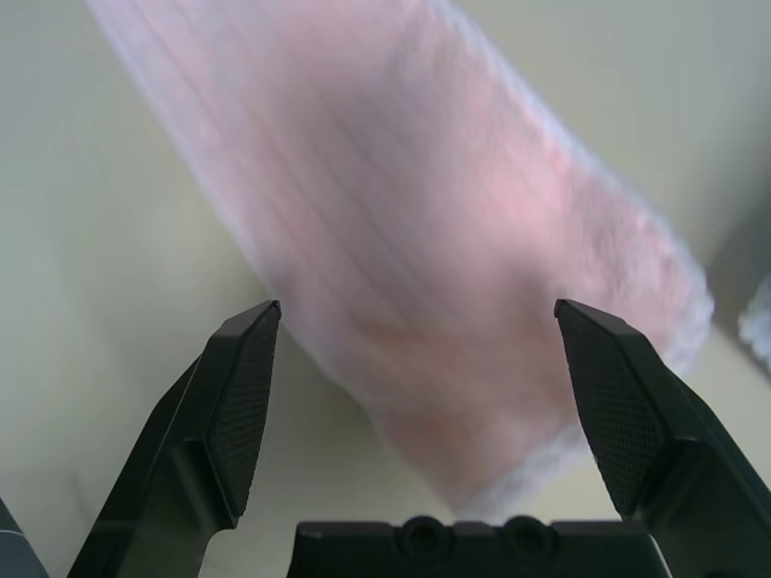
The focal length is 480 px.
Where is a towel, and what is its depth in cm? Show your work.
Position in the image: (392, 180)
Endpoints: (271, 289), (513, 70)
Size in the image = √((513 - 271)² + (289 - 70)²) = 326 px
Actual size ≈ 12.6 cm
Distance from the camera = focal length · actual size / size in the image = 480 · 12.6 / 326 = 18.6 cm
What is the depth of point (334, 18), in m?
0.19
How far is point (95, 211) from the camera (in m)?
0.19
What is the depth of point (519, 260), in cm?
17.4
